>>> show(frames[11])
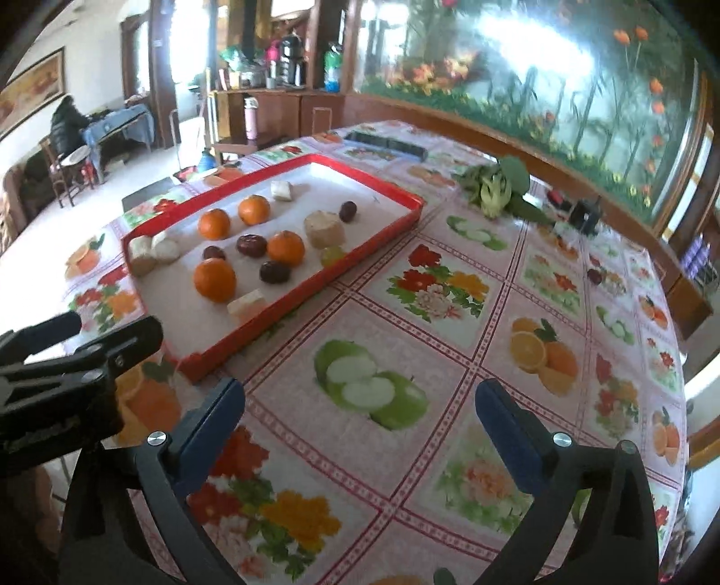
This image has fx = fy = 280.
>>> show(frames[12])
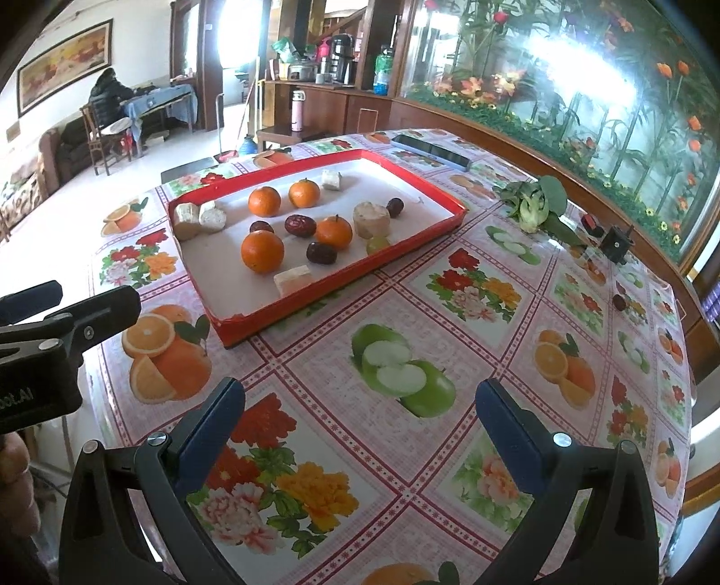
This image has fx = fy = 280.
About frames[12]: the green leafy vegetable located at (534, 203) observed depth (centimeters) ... 35.3
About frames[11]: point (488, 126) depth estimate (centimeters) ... 102.8
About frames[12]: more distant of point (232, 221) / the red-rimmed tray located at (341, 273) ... point (232, 221)
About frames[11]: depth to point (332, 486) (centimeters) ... 13.2
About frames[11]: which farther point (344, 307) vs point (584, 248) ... point (584, 248)
